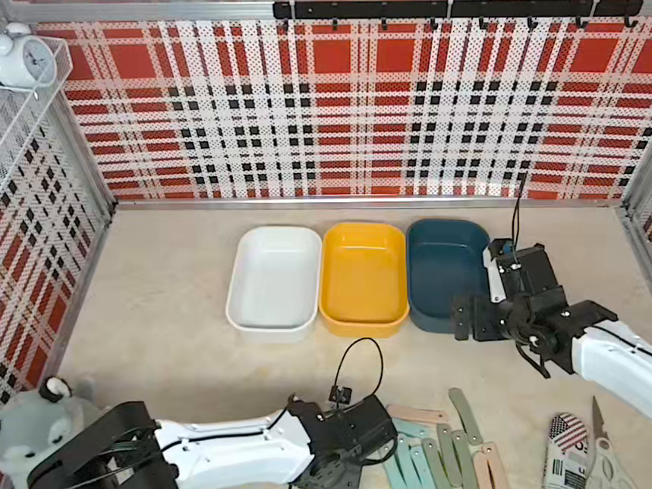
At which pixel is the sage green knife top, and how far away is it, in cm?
(455, 395), 95.3 cm
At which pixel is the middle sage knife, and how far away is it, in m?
(446, 449), 0.881 m
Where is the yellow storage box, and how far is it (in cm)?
(363, 289), 108.5 cm
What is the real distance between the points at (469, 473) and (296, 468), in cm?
38.0
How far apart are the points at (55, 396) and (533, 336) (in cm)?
60.8
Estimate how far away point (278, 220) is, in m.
1.221
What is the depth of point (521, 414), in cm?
92.6
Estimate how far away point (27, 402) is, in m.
0.714
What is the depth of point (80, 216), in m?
1.186
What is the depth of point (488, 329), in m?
0.806
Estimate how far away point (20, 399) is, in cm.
72.1
